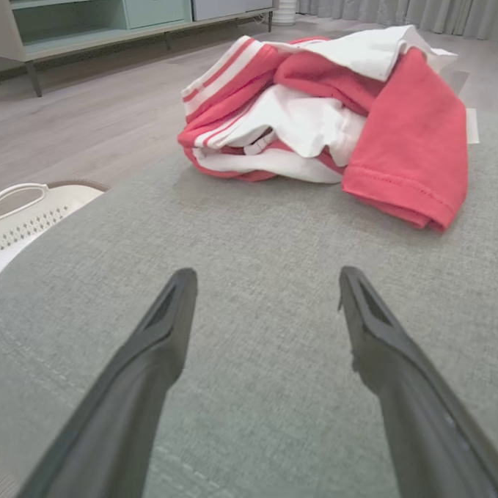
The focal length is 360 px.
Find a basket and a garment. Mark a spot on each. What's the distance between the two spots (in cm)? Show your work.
Basket: at (26, 209), depth ~ 61.9 cm
Garment: at (313, 110), depth ~ 23.5 cm
Offset across the image ~ 44.9 cm
Depth offset = 61.9 - 23.5 = 38.4 cm
Straight-line distance = sqrt(offset across the image**2 + depth offset**2) = sqrt(44.9**2 + 38.4**2) = 59.1 cm
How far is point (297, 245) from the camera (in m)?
0.207
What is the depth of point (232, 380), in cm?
15.1
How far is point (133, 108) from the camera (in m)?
1.367
